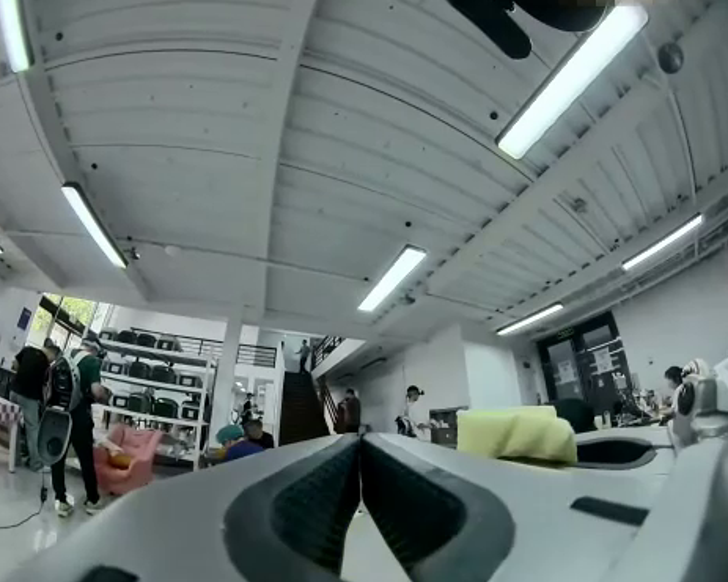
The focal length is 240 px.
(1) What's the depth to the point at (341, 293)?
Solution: About 11.0 feet.
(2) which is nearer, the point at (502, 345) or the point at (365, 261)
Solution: The point at (365, 261).
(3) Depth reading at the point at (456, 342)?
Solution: About 12.9 feet.
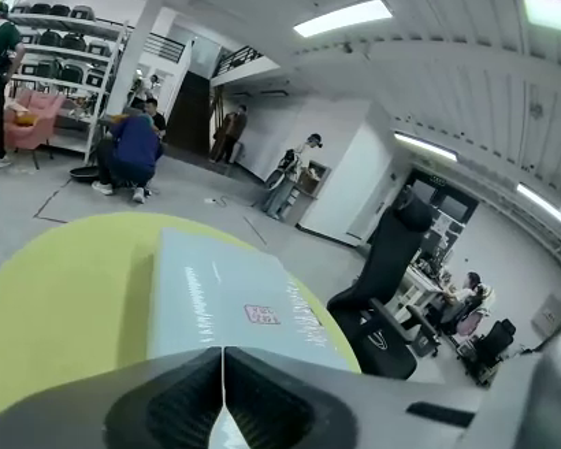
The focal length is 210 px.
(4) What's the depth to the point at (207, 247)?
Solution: About 1.0 feet.
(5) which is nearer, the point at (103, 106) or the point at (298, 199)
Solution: The point at (103, 106).
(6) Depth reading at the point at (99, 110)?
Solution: About 6.1 feet.
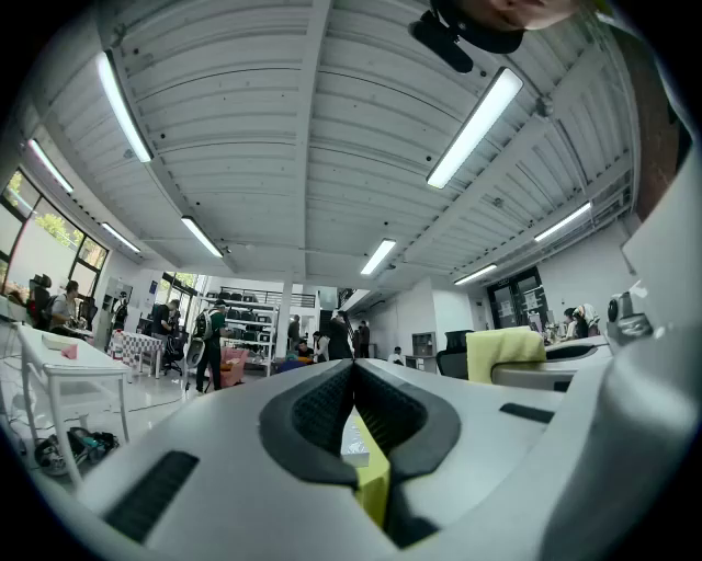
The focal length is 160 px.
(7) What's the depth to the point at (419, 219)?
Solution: About 7.8 feet.
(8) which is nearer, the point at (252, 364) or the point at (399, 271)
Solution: The point at (252, 364).
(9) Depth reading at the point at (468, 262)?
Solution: About 11.9 feet.
